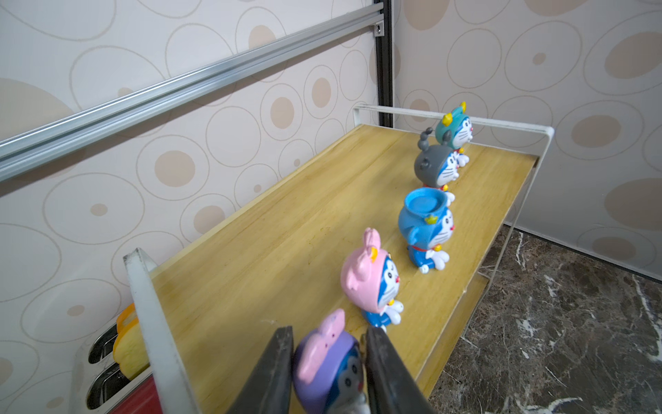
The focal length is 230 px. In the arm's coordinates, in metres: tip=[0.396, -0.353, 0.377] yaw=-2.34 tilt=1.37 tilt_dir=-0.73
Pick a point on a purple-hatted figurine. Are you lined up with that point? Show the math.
Purple-hatted figurine: at (330, 370)
Where the gripper would land if lowered vertically: (328, 337)
Gap right in the picture ≈ 0.003 m
Gap up in the picture ≈ -0.014 m
Picture right, in the arm's axes = (cos(yaw), sin(yaw)) = (cos(-2.34), sin(-2.34)) = (-0.696, -0.718)
Picture up, in the arm's axes = (-sin(yaw), cos(yaw)) = (0.718, -0.696)
Move = gap right · picture right + gap up · picture up = 0.003 · (-0.696, -0.718) + (-0.014) · (0.718, -0.696) = (-0.012, 0.008) m
Target = tip + move = (0.396, -0.353) + (-0.012, 0.008) = (0.384, -0.345) m
Distance to move = √((-0.012)² + 0.008²) = 0.014 m
Lined up (within 0.02 m)? 0.014 < 0.02, so yes
